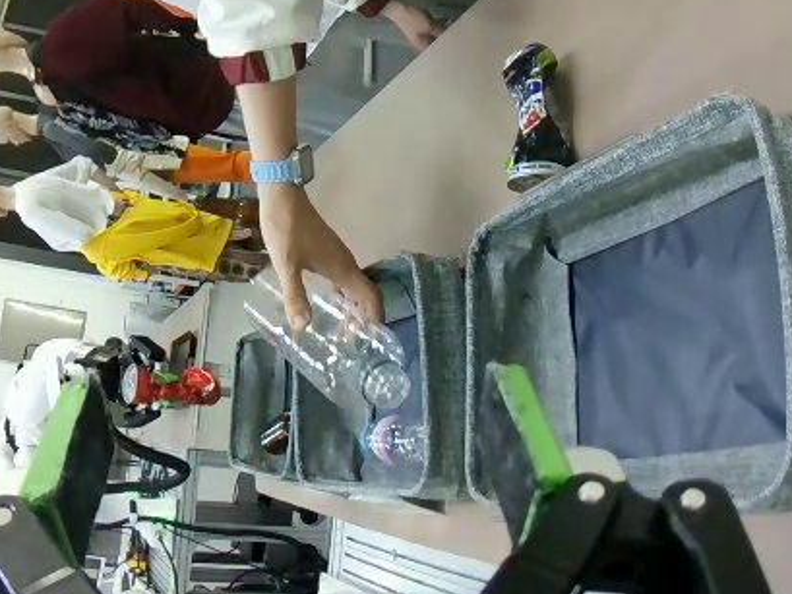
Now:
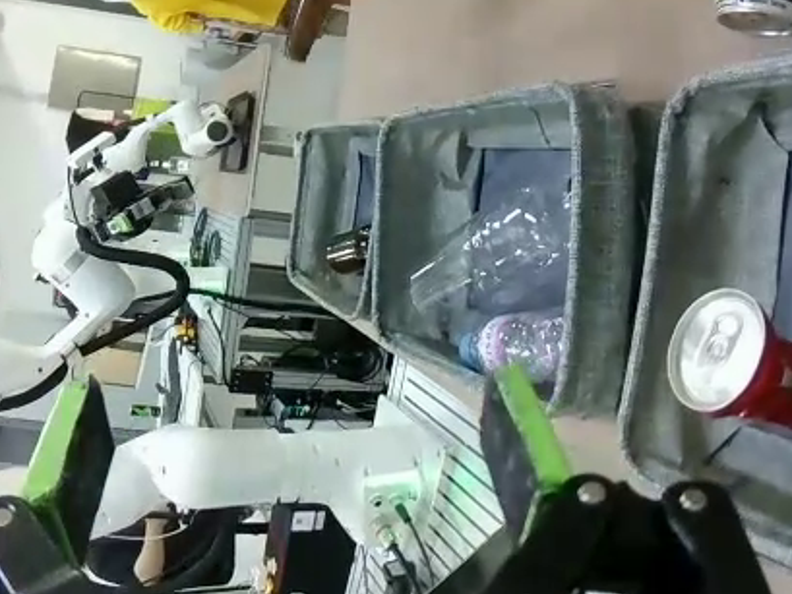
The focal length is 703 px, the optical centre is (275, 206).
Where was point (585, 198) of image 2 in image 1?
[428, 326]
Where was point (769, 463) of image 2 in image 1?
hidden
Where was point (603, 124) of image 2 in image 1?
[438, 275]
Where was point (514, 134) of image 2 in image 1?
[393, 307]
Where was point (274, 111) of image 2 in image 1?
[213, 349]
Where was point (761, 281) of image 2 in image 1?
[565, 359]
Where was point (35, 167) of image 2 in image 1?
out of view
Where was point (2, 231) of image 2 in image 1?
out of view
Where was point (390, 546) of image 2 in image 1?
out of view
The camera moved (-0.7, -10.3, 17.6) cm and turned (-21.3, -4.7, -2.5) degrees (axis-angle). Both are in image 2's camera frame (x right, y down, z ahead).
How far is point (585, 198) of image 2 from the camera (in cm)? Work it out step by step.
Same point in image 1: (428, 326)
Lens distortion: too large to triangulate
Depth ≈ 39.4 cm
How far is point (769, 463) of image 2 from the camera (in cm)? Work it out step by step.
Same point in image 1: hidden, so can't triangulate
Depth ≈ 30.4 cm
